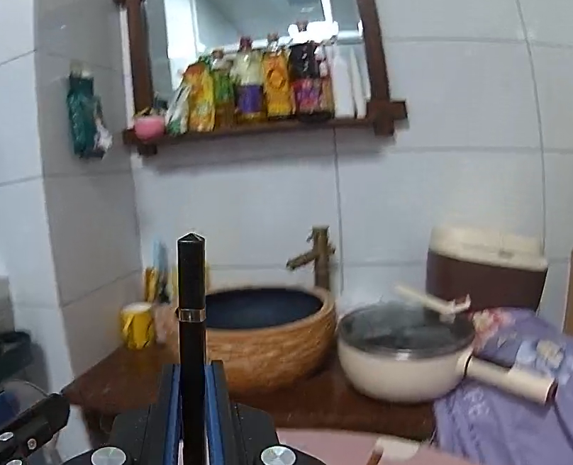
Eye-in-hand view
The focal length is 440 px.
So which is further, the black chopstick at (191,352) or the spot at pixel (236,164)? The spot at pixel (236,164) is farther.
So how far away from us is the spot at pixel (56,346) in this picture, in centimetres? 90.0cm, roughly.
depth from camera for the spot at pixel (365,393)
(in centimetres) Roughly 81.7cm from the viewpoint.
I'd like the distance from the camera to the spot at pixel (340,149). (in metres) 1.148m or so.
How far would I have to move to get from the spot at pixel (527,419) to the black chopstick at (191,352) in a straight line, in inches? That's roughly 29.8in.
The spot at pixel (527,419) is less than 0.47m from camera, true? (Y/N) N
